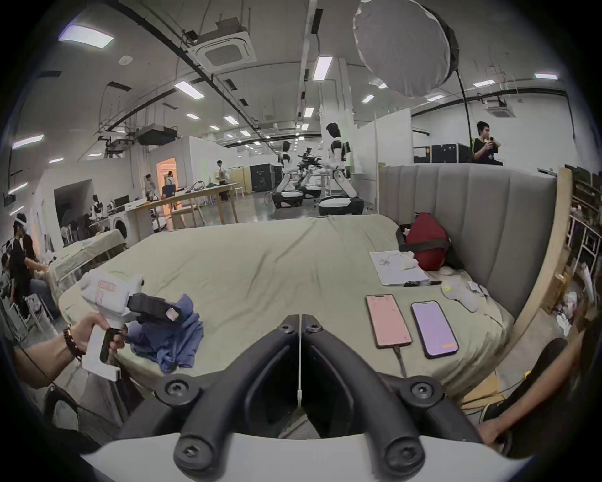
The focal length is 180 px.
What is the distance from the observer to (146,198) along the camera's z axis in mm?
2342

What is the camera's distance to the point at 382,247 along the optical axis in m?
0.68

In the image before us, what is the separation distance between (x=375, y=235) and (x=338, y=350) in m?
0.82

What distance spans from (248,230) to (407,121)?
8.829ft

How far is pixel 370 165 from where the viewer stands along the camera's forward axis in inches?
129.80

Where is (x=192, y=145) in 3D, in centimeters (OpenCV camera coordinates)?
(-436.8, -386.2, 560.6)

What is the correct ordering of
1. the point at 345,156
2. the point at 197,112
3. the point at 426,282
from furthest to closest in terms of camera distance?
the point at 197,112 > the point at 345,156 > the point at 426,282

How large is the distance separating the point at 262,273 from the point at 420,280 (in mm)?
505

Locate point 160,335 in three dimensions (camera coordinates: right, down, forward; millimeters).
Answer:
(-282, 188, 250)

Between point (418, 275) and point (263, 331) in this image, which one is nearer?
point (263, 331)

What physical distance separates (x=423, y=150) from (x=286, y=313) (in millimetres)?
5045

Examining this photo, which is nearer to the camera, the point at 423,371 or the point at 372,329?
the point at 423,371

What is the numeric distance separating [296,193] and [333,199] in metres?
1.53

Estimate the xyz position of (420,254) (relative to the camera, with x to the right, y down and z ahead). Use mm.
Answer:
(391, 44, 496)

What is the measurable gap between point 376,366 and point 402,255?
0.45 meters

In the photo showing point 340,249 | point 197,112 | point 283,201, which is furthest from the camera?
point 197,112

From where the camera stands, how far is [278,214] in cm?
363.8

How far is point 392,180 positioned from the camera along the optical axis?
92.9 centimetres

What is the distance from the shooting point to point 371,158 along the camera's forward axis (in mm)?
3223

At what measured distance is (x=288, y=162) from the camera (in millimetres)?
3748

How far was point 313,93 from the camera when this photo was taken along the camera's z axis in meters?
5.31

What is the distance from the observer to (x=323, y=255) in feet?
2.23

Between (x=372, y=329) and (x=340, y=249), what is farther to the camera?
(x=340, y=249)
